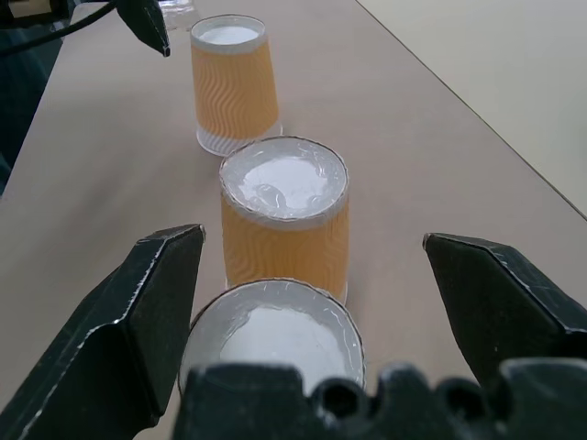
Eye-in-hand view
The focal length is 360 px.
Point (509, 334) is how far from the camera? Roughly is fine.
About 7 cm from the camera.

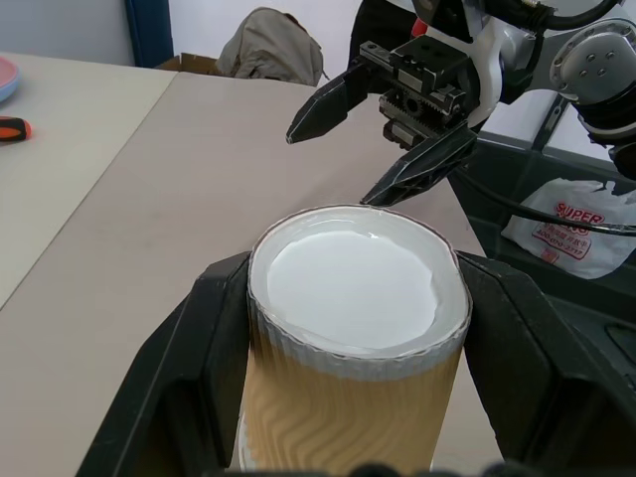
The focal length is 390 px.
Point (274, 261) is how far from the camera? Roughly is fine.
About 10 cm from the camera.

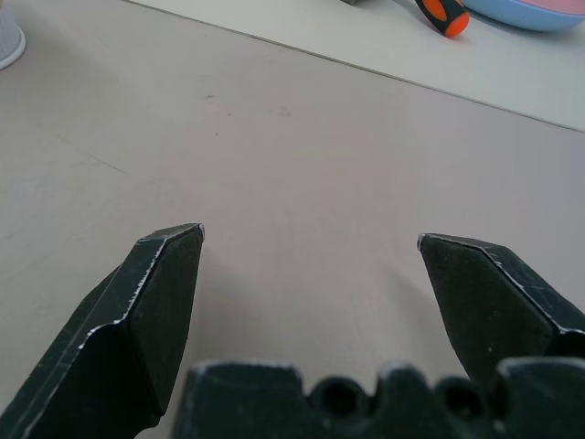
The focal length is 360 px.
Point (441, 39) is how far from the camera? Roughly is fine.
About 28 cm from the camera.

